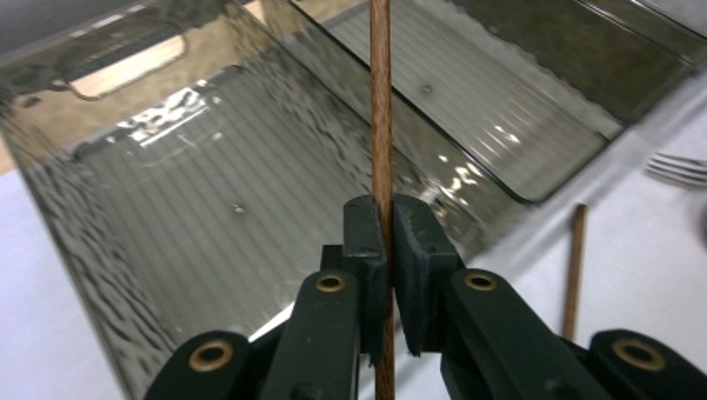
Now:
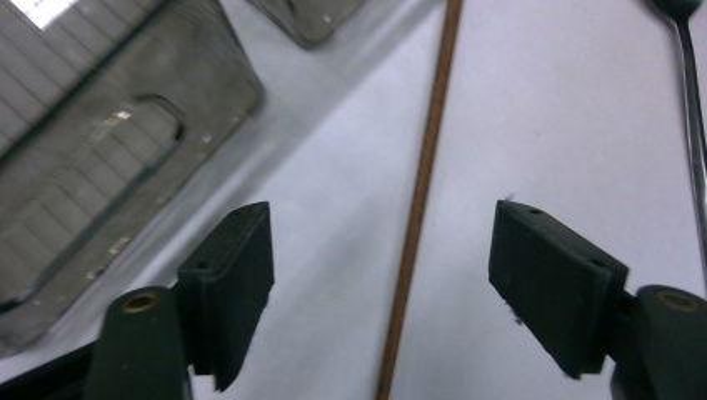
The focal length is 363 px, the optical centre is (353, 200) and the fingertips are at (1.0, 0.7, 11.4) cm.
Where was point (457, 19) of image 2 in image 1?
[580, 250]
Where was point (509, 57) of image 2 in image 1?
[620, 281]
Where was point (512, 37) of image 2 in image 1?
[620, 267]
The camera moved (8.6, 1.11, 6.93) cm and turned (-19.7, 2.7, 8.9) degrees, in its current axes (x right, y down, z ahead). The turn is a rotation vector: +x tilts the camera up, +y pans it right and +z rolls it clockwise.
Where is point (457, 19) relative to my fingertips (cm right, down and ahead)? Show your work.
In image 1: (580, 250)
Lens distortion: small
Corrected for the turn = (580, 250) rotated by (19.7, -2.7, -8.9) degrees = (558, 90)
Parallax in x = 558 - 457 = 101 px
Pixels from centre = 558 - 353 = 205 px
Depth = (focal length * move right - pixels from centre * move ahead) / parallax = (363 * 8.6 - 205 * 6.93) / 101 = (3121.8 - 1420.65) / 101 = 1701.15 / 101 = 16.8 cm
Right of the camera ≈ 4.9 cm
Down from the camera ≈ -8.5 cm
Offset = (right, down, depth) - fingertips = (4.9, -8.5, 16.8) - (1.0, 0.7, 11.4) = (3.9, -9.2, 5.4) cm
Between the fingers? no
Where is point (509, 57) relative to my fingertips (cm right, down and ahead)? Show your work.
In image 1: (620, 281)
Lens distortion: small
Corrected for the turn = (620, 281) rotated by (19.7, -2.7, -8.9) degrees = (594, 115)
Parallax in x = 594 - 509 = 85 px
Pixels from centre = 594 - 353 = 241 px
Depth = (focal length * move right - pixels from centre * move ahead) / parallax = (363 * 8.6 - 241 * 6.93) / 85 = (3121.8 - 1670.13) / 85 = 1451.67 / 85 = 17.1 cm
Right of the camera = (x - centre x) * depth / focal length = (509 - 353) * 17.1 / 363 = 7.3 cm
Down from the camera = (y - centre y) * depth / focal length = (57 - 200) * 17.1 / 363 = -6.7 cm
Offset = (right, down, depth) - fingertips = (7.3, -6.7, 17.1) - (1.0, 0.7, 11.4) = (6.3, -7.4, 5.7) cm
Between the fingers? no
